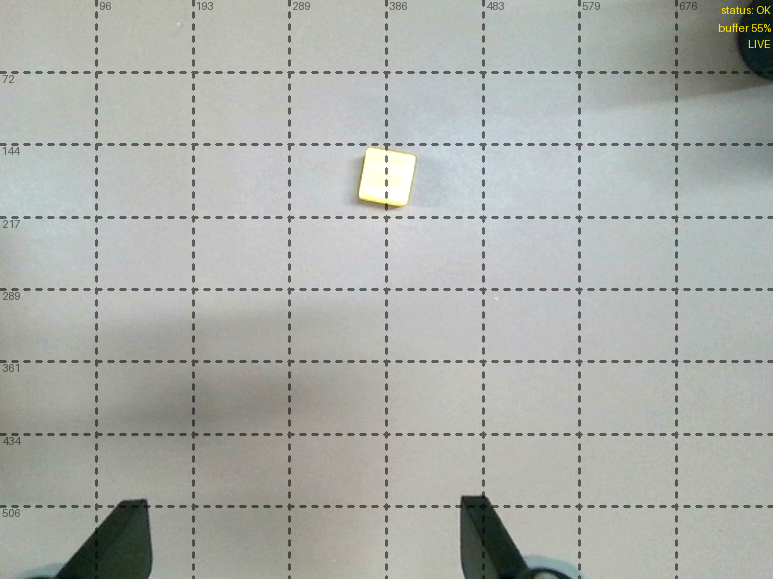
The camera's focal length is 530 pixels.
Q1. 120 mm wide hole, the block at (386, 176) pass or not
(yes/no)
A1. yes

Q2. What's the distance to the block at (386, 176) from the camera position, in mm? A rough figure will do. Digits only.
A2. 532

